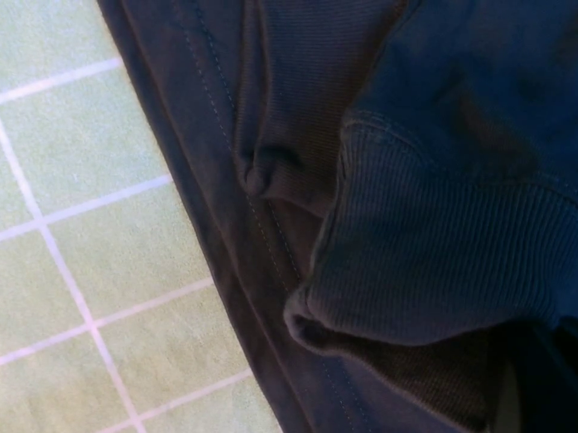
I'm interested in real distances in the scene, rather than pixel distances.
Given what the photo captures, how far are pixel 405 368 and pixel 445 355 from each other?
10 mm

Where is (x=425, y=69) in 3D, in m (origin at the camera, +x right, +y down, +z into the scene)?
(0.042, -0.046, 0.167)

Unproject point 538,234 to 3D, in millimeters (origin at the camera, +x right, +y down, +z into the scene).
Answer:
(54, 4, 114)

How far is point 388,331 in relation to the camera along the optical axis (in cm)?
11.6

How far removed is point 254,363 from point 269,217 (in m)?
0.057

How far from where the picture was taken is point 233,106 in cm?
18.3

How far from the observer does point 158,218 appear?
190 millimetres

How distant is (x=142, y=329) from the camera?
19.6 cm

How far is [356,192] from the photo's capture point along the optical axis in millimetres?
135

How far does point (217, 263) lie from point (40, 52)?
8.7 centimetres

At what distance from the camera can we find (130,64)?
17.7cm

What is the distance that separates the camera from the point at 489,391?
11.7cm

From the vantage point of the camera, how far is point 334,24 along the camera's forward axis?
7.12 inches

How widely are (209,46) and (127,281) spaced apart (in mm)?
84

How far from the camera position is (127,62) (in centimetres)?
17.7

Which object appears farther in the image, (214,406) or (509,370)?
(214,406)

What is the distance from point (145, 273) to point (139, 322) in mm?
18

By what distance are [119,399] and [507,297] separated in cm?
14.7

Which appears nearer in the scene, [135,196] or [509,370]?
[509,370]

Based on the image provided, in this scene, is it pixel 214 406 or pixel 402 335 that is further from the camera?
pixel 214 406

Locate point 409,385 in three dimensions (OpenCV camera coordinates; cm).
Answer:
(2.8, 4.0, 12.6)
